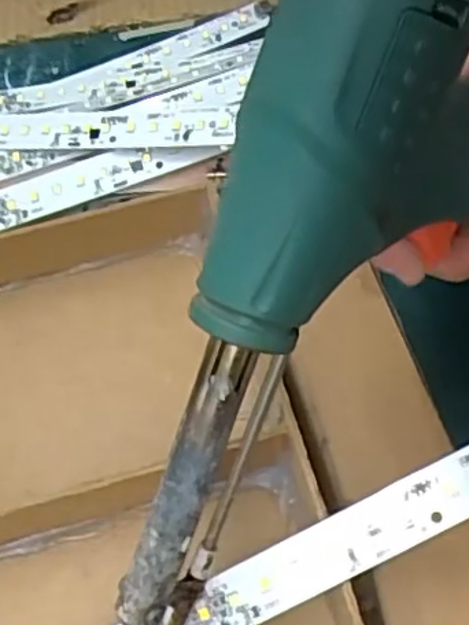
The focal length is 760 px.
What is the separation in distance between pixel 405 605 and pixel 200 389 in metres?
0.112

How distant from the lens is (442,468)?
0.219 meters

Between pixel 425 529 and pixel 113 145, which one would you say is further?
pixel 113 145

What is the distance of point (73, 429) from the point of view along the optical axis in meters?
0.285

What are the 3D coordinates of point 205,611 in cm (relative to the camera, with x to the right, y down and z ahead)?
(-0.9, 8.8, 22.5)

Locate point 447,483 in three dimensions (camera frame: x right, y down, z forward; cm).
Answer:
(6.0, 4.8, 21.7)

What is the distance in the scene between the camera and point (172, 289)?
308 millimetres

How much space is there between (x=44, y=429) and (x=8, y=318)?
52 mm

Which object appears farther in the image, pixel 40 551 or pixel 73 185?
pixel 73 185

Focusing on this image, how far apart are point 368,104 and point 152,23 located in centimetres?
26.4

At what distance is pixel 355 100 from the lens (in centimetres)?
15.3

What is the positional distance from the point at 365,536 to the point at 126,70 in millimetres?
239

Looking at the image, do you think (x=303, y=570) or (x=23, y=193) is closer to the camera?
(x=303, y=570)

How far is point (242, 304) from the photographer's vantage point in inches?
6.68

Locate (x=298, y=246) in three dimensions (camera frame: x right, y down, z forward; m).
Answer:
(0.014, -0.014, 0.165)

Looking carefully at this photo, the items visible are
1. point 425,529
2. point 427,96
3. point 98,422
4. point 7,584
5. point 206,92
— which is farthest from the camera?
point 206,92

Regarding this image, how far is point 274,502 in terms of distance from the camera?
26.3 cm

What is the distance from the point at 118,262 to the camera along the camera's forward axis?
0.316 meters

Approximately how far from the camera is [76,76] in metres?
0.359

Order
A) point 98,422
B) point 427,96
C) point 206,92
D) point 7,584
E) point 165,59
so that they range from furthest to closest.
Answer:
point 165,59
point 206,92
point 98,422
point 7,584
point 427,96

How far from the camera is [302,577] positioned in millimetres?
221

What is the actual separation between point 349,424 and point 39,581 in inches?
4.71

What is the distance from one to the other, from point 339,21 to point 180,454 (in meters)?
0.107
